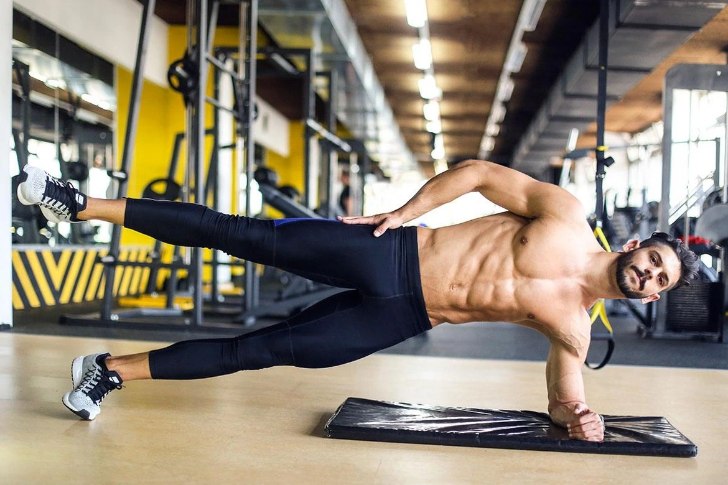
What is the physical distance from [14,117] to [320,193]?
414 centimetres

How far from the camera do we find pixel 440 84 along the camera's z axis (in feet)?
34.8

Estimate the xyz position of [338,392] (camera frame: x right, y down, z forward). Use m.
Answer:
(-0.11, 0.63, 2.82)

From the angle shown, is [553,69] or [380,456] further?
[553,69]

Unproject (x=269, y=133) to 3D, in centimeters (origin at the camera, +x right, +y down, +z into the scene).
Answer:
(-187, -215, 1310)

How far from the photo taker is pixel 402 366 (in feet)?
11.6

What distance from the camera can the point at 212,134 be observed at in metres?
5.85

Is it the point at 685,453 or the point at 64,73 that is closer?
the point at 685,453

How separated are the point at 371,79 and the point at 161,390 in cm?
733

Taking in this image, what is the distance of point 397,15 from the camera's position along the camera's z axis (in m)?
7.33

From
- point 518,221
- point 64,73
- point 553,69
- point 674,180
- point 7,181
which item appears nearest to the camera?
point 518,221

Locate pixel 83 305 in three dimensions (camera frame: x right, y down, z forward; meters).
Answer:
(-2.63, 0.59, 6.25)

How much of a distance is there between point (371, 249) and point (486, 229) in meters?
0.38

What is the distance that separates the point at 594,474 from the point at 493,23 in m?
6.58

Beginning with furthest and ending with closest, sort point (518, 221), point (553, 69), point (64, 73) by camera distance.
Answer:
point (553, 69) > point (64, 73) > point (518, 221)

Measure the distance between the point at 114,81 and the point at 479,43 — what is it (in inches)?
173

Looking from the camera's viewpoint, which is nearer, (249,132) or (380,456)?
(380,456)

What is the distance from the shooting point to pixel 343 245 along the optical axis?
2.09 m

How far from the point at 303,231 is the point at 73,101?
5.37 m

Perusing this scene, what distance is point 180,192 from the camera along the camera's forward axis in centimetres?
530

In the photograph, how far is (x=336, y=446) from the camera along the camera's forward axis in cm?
205

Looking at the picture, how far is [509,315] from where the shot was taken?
214 cm

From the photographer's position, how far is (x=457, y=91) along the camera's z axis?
1103cm
